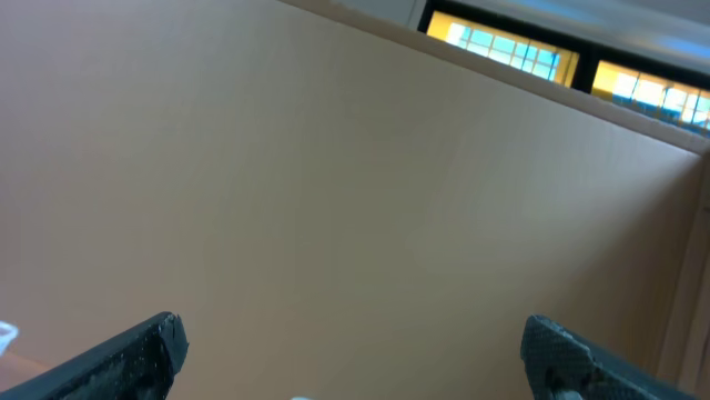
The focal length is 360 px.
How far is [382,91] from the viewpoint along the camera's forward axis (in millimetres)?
637

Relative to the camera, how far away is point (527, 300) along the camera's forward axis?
0.608 m

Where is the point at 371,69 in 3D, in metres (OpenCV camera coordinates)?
(0.035, -0.231, 0.640)

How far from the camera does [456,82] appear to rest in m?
0.638

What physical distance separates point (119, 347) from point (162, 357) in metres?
0.016

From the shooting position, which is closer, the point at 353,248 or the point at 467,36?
the point at 353,248

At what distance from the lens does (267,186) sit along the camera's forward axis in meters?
0.626

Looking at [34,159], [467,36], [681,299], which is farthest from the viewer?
[467,36]

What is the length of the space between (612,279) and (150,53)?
35.70 inches

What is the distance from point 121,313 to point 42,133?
35.1cm

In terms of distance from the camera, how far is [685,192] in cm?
62.3

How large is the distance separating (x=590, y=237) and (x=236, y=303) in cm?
61.9

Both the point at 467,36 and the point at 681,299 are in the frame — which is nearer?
the point at 681,299

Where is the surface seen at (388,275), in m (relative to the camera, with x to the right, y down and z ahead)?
(0.064, 0.129, 0.613)

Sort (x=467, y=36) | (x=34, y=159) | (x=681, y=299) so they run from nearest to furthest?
(x=681, y=299), (x=34, y=159), (x=467, y=36)

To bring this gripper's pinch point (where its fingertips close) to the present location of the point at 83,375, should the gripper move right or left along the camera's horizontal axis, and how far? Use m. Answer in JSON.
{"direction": "left", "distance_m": 0.046}

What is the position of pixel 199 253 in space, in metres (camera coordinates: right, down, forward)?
(-0.262, 0.094, 0.617)

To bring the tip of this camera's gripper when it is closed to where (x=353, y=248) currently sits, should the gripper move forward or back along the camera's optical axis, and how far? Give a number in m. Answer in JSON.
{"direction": "forward", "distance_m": 0.522}

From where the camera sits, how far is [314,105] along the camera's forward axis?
25.07 inches

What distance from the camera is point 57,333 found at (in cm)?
60.7

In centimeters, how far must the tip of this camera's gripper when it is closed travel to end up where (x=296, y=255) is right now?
53.3

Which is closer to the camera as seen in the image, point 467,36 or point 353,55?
point 353,55

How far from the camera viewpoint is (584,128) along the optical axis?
63.3cm

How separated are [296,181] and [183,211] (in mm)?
203

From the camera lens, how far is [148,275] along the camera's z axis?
614 millimetres

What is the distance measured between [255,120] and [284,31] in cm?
17.1

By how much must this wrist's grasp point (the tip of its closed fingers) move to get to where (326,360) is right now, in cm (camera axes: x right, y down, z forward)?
(-4.1, 23.5, 50.8)
